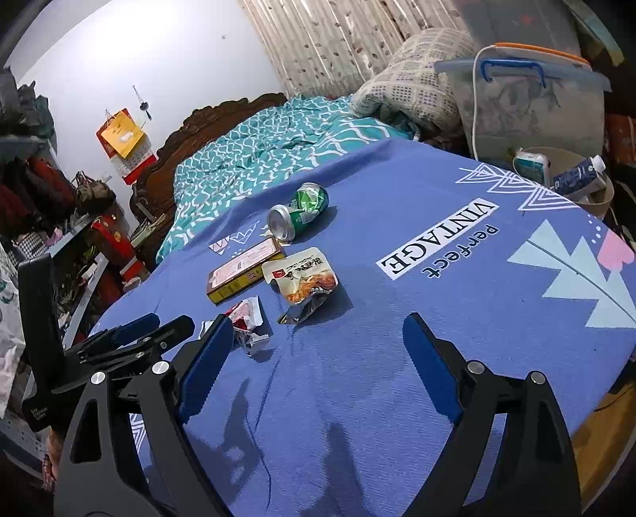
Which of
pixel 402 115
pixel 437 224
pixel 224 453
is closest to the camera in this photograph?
pixel 224 453

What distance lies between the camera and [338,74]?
1451 mm

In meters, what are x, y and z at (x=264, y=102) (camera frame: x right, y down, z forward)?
(-0.514, -1.496, 2.009)

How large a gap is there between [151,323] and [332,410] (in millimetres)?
201

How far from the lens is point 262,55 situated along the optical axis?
1.812 metres

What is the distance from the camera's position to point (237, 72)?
5.874 feet

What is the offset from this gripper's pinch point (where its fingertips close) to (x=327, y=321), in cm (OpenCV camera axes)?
(0.8, 2.6, 9.7)

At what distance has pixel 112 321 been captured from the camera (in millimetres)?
481

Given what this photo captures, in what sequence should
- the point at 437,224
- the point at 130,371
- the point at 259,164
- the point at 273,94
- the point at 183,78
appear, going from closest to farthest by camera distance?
the point at 130,371 → the point at 437,224 → the point at 259,164 → the point at 183,78 → the point at 273,94

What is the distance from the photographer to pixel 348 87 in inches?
58.61

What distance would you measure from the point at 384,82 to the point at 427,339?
0.756 meters

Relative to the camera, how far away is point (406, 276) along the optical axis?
0.745 feet

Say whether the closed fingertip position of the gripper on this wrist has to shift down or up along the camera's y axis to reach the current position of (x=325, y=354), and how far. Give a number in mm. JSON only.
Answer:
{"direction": "down", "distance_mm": 48}

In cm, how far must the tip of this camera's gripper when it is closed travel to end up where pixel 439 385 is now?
7.3

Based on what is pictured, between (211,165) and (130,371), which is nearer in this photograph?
(130,371)

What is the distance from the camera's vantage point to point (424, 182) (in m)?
0.358

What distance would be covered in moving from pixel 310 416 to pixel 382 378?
0.202 ft

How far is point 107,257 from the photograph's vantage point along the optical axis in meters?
1.435

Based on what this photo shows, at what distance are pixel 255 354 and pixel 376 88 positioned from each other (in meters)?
0.744

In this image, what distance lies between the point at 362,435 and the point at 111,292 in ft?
6.767

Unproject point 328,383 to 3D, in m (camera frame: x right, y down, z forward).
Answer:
(0.008, 0.101, 0.175)

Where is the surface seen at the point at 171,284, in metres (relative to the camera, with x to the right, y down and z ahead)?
(-0.318, 0.063, 0.461)

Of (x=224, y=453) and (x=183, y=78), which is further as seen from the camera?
(x=183, y=78)

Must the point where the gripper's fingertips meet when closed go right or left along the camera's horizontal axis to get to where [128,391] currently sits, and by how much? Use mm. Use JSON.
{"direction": "left", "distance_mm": 66}

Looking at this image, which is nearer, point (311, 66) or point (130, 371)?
point (130, 371)

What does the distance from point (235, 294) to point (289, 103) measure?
7.490 feet

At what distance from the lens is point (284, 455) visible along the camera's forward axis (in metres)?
0.136
